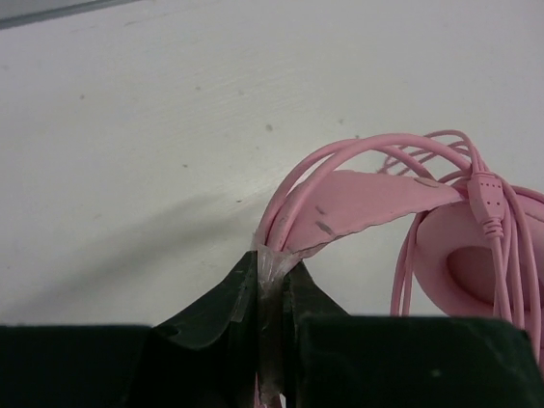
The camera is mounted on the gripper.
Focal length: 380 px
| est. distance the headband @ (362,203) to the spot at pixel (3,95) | 338 mm |
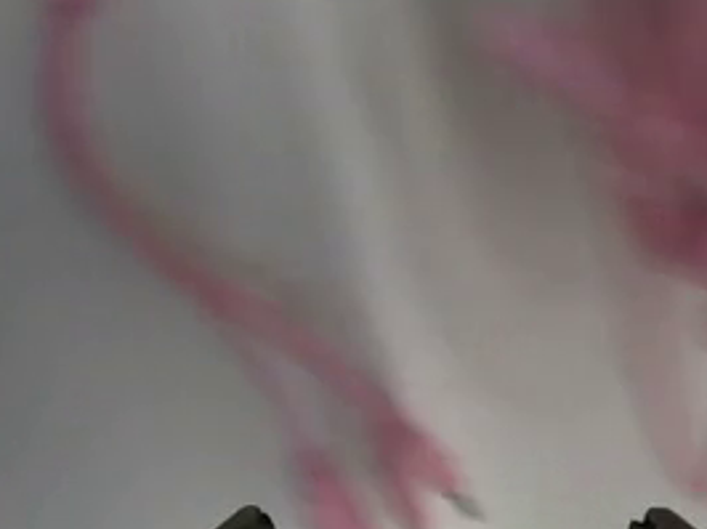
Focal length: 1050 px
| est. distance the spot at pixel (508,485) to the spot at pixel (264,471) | 68 mm |
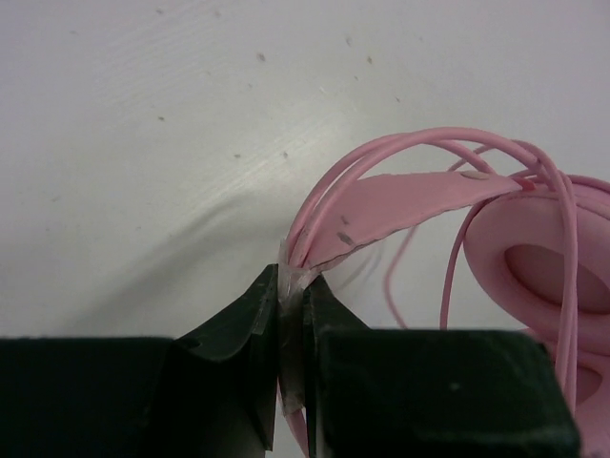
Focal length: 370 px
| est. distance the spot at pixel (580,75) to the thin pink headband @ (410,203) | 500 mm |
